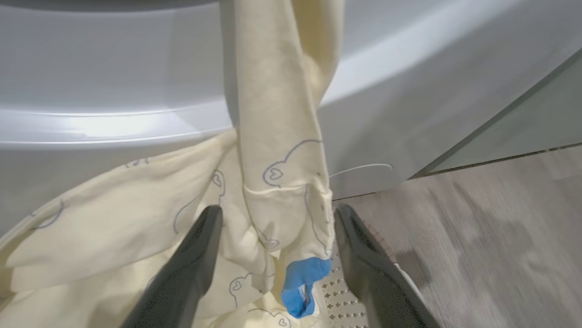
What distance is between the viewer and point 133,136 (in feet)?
0.601

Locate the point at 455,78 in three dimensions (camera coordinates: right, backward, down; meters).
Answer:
(0.117, -0.213, -0.061)

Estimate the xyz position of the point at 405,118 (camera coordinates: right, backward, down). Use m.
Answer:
(0.096, -0.252, -0.038)

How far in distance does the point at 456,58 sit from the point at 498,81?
7.8 centimetres

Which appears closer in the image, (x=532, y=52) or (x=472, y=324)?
(x=532, y=52)

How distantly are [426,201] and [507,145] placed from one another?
0.150 m

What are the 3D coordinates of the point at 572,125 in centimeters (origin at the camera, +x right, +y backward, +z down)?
(43.8, -45.5, -5.9)

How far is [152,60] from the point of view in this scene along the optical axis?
0.149 meters

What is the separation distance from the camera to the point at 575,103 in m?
0.353

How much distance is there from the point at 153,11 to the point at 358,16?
104mm

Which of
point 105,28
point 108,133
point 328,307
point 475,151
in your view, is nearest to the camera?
point 105,28

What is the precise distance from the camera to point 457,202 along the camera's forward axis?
54.1 cm

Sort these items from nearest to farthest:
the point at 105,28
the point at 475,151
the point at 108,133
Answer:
the point at 105,28, the point at 108,133, the point at 475,151

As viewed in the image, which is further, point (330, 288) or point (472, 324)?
point (472, 324)

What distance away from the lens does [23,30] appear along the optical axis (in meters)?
0.115

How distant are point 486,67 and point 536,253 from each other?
0.501 meters

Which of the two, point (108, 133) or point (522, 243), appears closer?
point (108, 133)

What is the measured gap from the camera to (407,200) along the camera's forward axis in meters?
0.513

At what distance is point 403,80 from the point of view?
0.641 feet

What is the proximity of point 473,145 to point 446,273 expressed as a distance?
21.1 centimetres

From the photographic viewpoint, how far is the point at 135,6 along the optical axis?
12.4 centimetres

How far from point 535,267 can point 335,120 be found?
1.780 feet

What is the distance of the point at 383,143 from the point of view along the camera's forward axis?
0.290 metres
